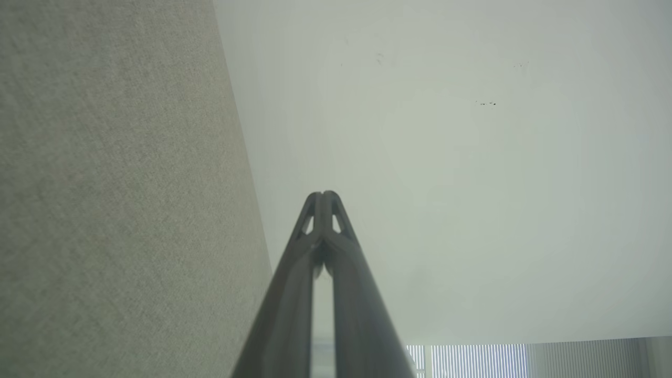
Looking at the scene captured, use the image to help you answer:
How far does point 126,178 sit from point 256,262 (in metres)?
0.270

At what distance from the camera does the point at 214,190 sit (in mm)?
275

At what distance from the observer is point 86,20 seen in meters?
0.134

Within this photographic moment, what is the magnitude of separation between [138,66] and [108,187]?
0.284ft

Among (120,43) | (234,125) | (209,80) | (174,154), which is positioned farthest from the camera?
(234,125)

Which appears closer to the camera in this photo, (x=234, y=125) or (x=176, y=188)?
(x=176, y=188)

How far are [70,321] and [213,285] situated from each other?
0.145 meters

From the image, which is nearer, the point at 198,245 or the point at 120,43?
the point at 120,43

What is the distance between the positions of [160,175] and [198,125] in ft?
0.233

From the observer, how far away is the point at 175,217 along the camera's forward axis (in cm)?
21.1

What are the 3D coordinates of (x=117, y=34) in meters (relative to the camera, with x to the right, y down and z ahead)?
(-0.139, -0.093, 0.154)

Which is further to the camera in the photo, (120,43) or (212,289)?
(212,289)

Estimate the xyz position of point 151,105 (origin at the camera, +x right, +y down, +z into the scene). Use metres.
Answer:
(-0.136, -0.056, 0.185)

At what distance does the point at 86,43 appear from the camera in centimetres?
13.5

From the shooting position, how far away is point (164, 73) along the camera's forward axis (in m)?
0.198

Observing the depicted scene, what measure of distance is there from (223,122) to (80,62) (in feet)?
0.549

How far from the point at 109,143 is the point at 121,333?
0.405 ft

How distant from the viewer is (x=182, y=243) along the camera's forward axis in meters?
0.220

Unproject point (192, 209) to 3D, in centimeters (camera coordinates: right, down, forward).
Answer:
(-13.3, 2.7, 23.5)

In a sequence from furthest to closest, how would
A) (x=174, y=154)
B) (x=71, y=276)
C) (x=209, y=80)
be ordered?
(x=209, y=80) → (x=174, y=154) → (x=71, y=276)

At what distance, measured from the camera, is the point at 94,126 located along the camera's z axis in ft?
0.465

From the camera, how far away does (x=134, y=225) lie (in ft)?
0.559

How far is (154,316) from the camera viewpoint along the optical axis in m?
0.188
